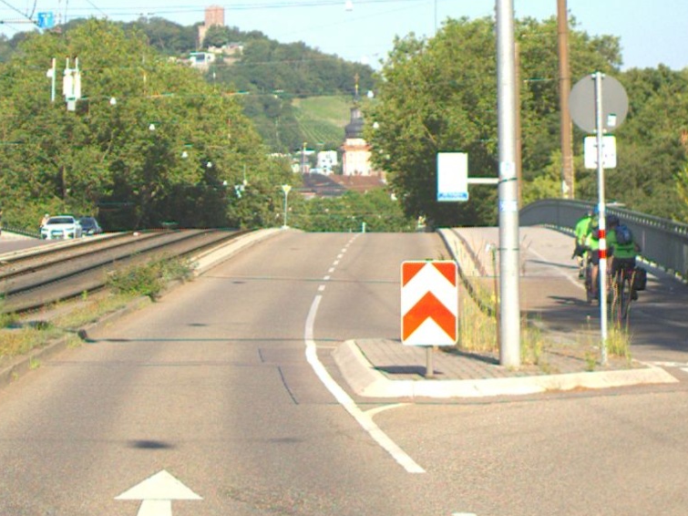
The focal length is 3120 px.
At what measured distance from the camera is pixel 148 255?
6025cm

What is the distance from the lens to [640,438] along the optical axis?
22960 mm

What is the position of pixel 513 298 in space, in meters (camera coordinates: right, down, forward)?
(1.87, 0.44, 34.65)

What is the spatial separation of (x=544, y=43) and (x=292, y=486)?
13.1 metres

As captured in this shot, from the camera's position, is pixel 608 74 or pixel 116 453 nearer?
pixel 116 453

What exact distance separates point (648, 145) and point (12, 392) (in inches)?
293

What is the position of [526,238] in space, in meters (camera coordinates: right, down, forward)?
(1.77, -0.19, 30.50)

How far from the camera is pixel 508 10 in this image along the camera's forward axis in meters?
28.6

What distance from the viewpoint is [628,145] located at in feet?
103

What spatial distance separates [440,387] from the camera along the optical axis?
92.8 ft

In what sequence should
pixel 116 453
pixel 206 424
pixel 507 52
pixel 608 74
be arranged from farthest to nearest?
pixel 608 74 > pixel 507 52 > pixel 206 424 > pixel 116 453

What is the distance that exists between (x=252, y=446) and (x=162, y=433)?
1636 mm

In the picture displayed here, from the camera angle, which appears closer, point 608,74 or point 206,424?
point 206,424

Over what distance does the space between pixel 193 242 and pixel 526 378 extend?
44.7 meters

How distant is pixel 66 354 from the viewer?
34.6 m

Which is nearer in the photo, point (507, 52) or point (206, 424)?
point (206, 424)

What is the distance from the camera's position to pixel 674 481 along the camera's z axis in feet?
62.6

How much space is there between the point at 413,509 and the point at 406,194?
12.0m

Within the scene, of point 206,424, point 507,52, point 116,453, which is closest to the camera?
point 116,453

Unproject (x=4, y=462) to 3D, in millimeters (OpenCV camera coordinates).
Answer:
(-2157, 1288, 19740)

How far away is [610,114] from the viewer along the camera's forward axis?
3137 centimetres

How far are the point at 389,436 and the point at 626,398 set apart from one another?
5.51 meters

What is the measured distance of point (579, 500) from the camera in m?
17.6
